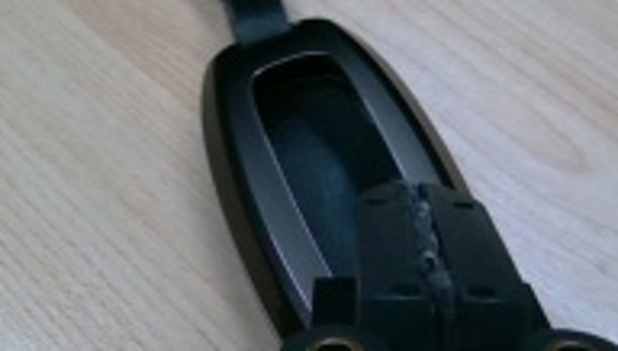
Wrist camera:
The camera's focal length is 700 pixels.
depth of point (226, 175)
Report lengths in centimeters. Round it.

Roughly 13 centimeters.

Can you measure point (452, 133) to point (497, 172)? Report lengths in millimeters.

Roughly 13 millimeters.

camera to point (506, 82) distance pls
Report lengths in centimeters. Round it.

Roughly 15 centimeters.

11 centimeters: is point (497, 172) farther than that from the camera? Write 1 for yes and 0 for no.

1

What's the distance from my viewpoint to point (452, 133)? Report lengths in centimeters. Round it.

Roughly 14 centimeters.

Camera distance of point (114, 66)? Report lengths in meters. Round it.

Roughly 0.16 meters.

